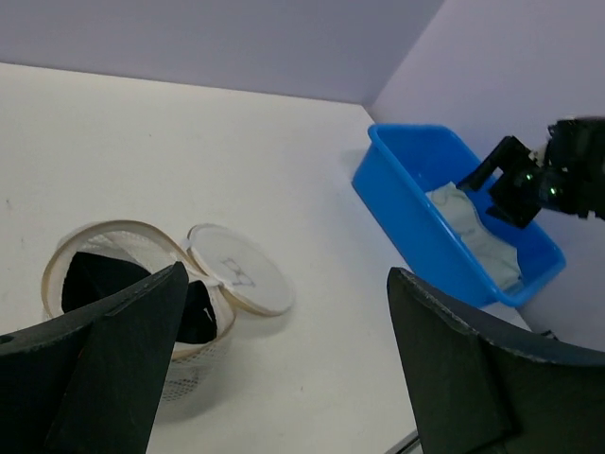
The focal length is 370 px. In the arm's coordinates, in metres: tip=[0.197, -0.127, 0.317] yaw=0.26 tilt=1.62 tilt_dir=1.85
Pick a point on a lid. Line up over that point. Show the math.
Lid: pixel (223, 253)
Where the gripper would land: (152, 440)
Gap right in the image ≈ 0.029 m
Gap up in the image ≈ 0.224 m
Image right, in the arm's axes = (cos(yaw), sin(yaw)) = (cos(0.26), sin(0.26)) = (0.966, 0.257)
Image up, in the arm's axes = (-sin(yaw), cos(yaw)) = (-0.257, 0.966)
Move = gap right × image right + gap up × image up = 0.029 × (0.966, 0.257) + 0.224 × (-0.257, 0.966) = (-0.030, 0.224) m
Goal = tip + move = (0.197, -0.127) + (-0.030, 0.224) = (0.167, 0.097) m
Length of the move = √((-0.030)² + 0.224²) = 0.226 m
Lined up before the move (within 0.02 m)? 0.226 ≥ 0.02, so no
